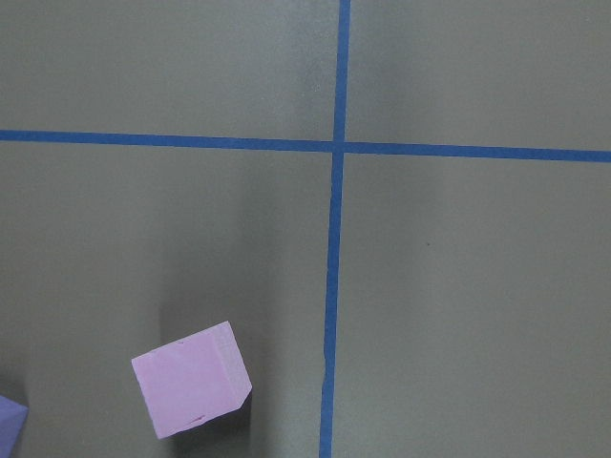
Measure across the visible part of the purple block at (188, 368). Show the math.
Actual size: about 6.0 cm
Endpoints: (178, 340), (208, 420)
Apparent size = sqrt((208 - 178)^2 + (420 - 340)^2) = 85 px
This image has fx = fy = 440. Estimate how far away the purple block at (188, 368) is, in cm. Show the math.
Distance from the camera = focal length * actual size / apparent size = 440 * 6.0 / 85 = 31.1 cm
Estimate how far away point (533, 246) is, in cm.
38.0
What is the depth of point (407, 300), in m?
0.378
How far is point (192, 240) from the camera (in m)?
0.388
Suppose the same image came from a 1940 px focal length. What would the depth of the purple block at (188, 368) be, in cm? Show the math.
Distance from the camera = focal length * actual size / apparent size = 1940 * 6.0 / 85 = 136.9 cm
